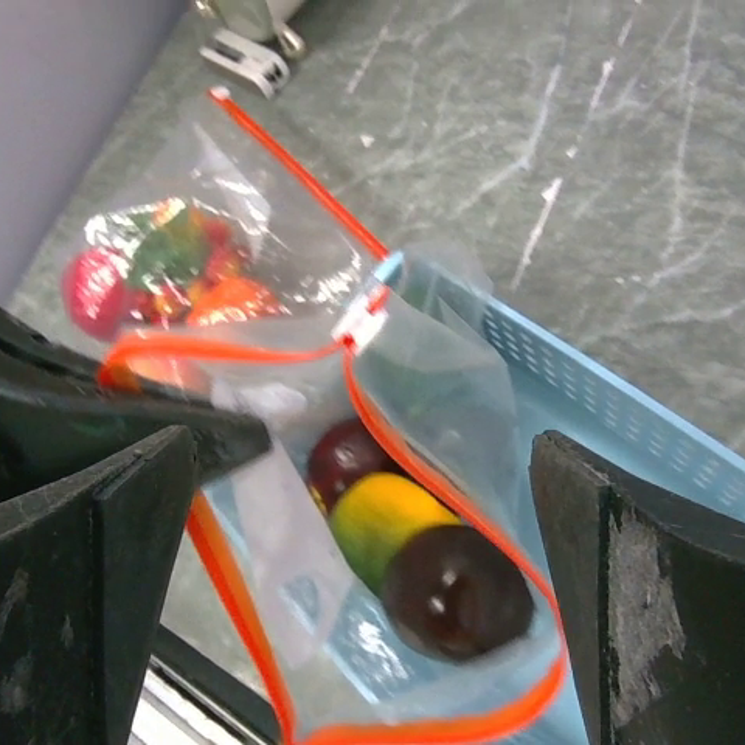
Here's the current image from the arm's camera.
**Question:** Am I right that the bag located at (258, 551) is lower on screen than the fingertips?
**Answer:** Yep

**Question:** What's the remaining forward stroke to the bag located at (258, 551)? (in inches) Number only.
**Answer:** 0.4

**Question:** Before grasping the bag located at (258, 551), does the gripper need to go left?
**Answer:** Yep

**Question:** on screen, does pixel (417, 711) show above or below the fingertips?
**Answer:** Below

